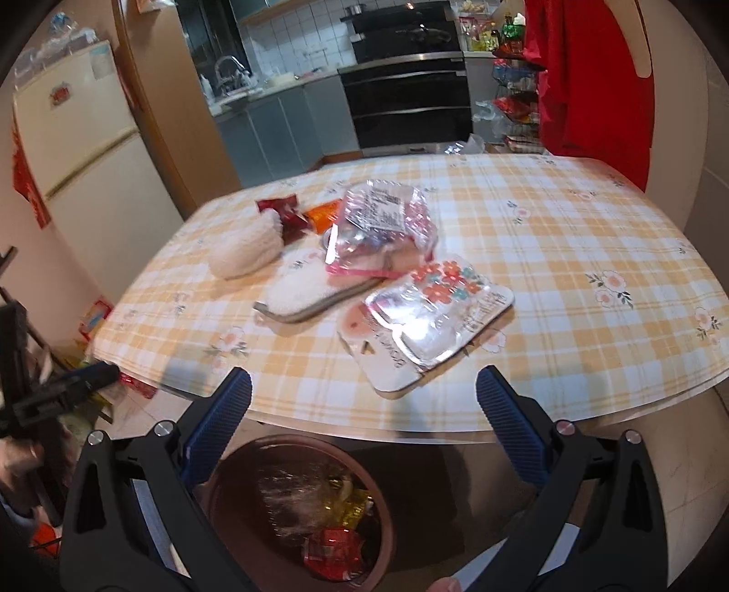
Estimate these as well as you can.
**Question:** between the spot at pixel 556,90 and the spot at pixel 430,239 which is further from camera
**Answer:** spot at pixel 556,90

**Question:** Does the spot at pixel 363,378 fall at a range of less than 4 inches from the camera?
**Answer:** no

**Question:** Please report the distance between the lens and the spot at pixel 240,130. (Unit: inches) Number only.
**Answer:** 49.4

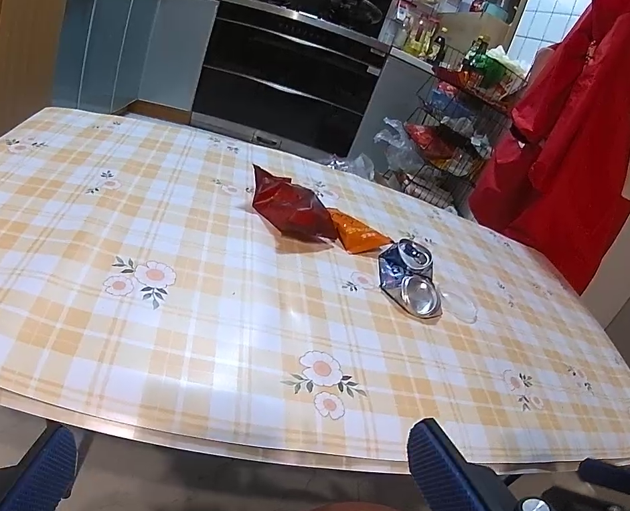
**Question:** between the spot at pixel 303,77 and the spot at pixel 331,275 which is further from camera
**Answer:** spot at pixel 303,77

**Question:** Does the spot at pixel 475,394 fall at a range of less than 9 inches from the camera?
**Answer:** no

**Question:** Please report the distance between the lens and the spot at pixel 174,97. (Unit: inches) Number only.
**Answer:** 81.7

